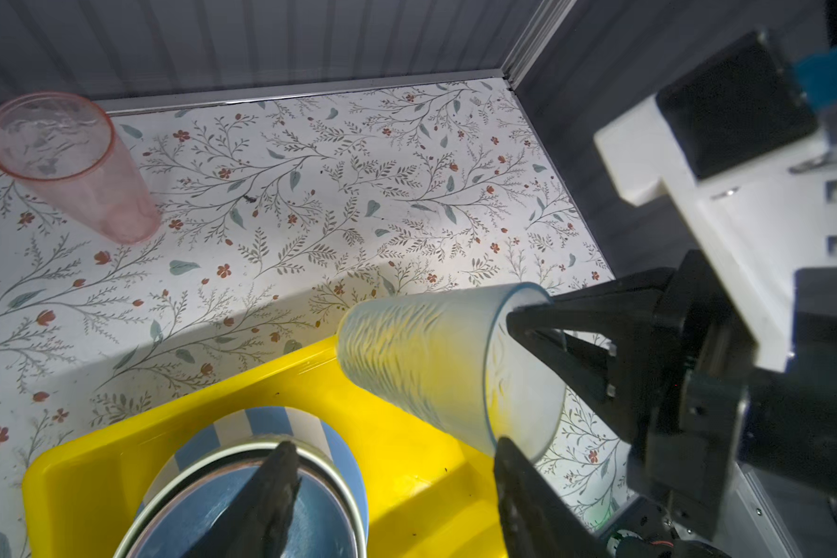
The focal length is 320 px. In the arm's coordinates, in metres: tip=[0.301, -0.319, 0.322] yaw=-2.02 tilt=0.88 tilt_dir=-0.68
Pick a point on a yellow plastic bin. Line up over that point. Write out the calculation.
Yellow plastic bin: at (428, 476)
Spot straight below the gripper: (322, 429)
Offset right in the picture ≈ 0.132 m
Offset up in the picture ≈ -0.053 m
Picture right, in the arm's axes = (cos(yaw), sin(yaw)) = (cos(-2.02), sin(-2.02)) = (-0.434, -0.901)
Picture up, in the arm's axes = (-sin(yaw), cos(yaw)) = (0.901, -0.434)
Move = offset right × picture right + offset up × picture up = 0.132 × (-0.434, -0.901) + (-0.053) × (0.901, -0.434) = (-0.105, -0.096) m
New position = tip + move = (0.301, -0.319) + (-0.105, -0.096) = (0.196, -0.415) m
Distance to move = √((-0.105)² + (-0.096)²) = 0.142 m
Already lined up (within 0.02 m)? 0.142 ≥ 0.02, so no
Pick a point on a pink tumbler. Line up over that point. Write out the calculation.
Pink tumbler: at (52, 143)
Spot straight below the gripper: (322, 429)
Offset right in the picture ≈ -0.259 m
Offset up in the picture ≈ 0.225 m
Picture right, in the arm's axes = (cos(yaw), sin(yaw)) = (cos(-2.02), sin(-2.02)) = (-0.434, -0.901)
Picture up, in the arm's axes = (-sin(yaw), cos(yaw)) = (0.901, -0.434)
Move = offset right × picture right + offset up × picture up = -0.259 × (-0.434, -0.901) + 0.225 × (0.901, -0.434) = (0.315, 0.136) m
New position = tip + move = (0.301, -0.319) + (0.315, 0.136) = (0.616, -0.183) m
Distance to move = √(0.315² + 0.136²) = 0.343 m
Already lined up (within 0.02 m)? 0.343 ≥ 0.02, so no
